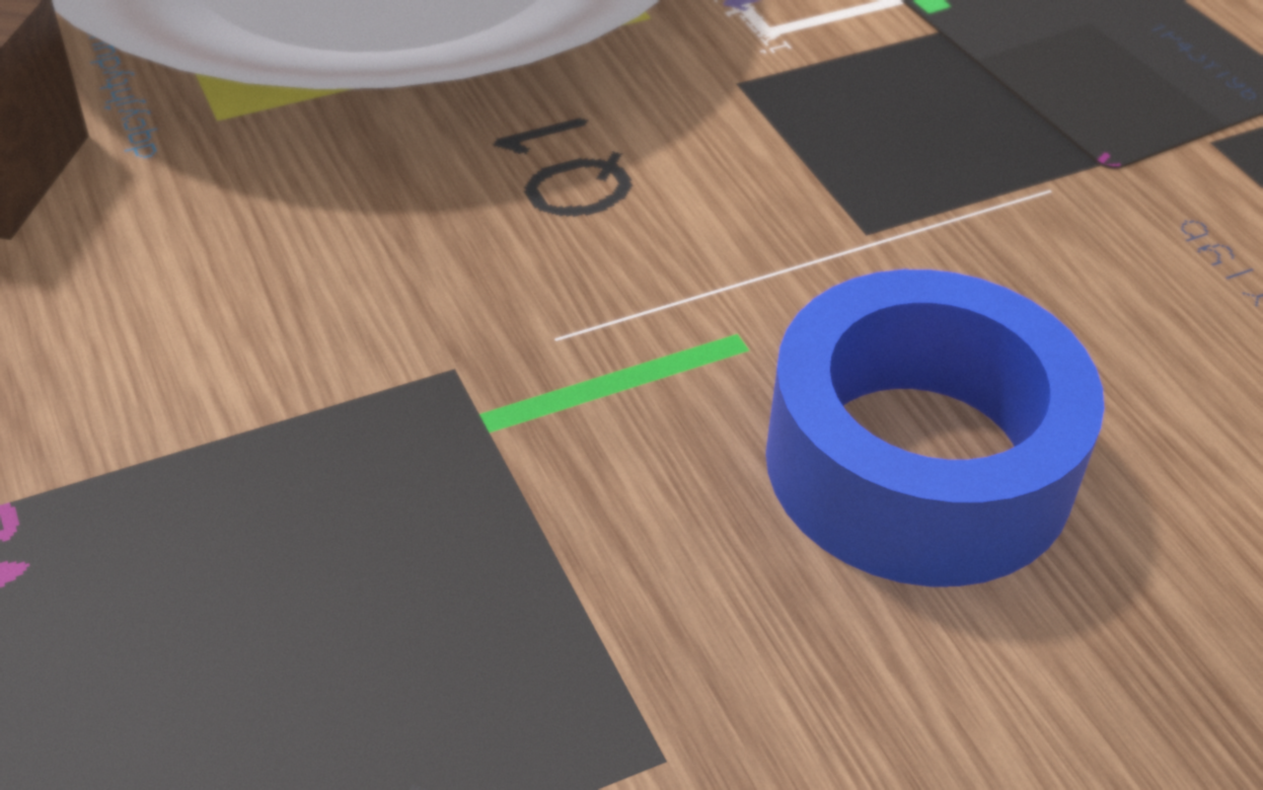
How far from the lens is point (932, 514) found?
8.42 inches

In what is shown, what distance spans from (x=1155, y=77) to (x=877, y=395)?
0.111m

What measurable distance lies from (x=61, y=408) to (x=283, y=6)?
106mm

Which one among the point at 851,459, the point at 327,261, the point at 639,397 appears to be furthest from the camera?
the point at 327,261

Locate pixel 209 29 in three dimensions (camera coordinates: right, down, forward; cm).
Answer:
(-8.0, -6.9, 29.7)

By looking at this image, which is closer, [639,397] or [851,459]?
[851,459]

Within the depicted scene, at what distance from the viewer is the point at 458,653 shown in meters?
0.215

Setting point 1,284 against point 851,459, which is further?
point 1,284

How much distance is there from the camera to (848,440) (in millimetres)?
219

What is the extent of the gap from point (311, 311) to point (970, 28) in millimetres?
152

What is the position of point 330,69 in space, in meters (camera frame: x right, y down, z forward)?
(-0.054, -0.058, 0.279)

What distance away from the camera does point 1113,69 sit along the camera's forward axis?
0.315 meters

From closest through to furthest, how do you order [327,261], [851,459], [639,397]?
[851,459]
[639,397]
[327,261]

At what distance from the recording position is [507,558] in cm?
22.7

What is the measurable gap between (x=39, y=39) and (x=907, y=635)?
177 millimetres

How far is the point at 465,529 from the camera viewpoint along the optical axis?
23.0cm

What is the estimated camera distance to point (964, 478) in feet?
0.703

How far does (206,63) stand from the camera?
0.274m

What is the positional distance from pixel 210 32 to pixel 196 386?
0.270 ft

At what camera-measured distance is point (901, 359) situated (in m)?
0.248

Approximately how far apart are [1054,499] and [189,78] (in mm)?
186

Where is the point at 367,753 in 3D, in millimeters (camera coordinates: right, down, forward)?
(-34, 47, 204)
